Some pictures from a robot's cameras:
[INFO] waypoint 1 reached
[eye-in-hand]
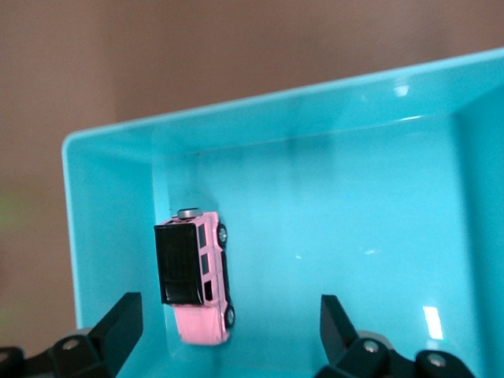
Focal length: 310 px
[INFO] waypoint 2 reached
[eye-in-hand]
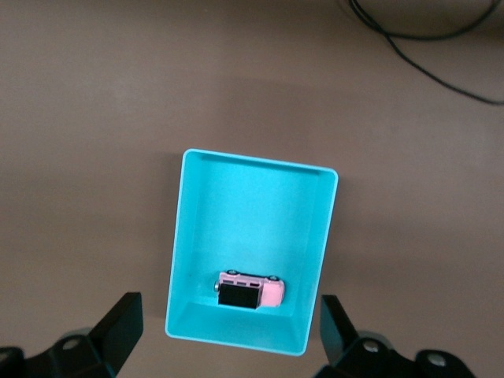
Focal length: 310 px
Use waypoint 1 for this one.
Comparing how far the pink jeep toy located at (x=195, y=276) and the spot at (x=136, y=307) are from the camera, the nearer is the spot at (x=136, y=307).
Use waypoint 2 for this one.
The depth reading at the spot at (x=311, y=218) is 556 millimetres.
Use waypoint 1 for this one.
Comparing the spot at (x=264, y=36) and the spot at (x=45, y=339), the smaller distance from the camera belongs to the spot at (x=264, y=36).
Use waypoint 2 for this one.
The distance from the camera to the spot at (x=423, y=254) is 562 millimetres.
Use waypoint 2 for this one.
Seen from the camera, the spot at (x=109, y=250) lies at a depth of 583 millimetres.
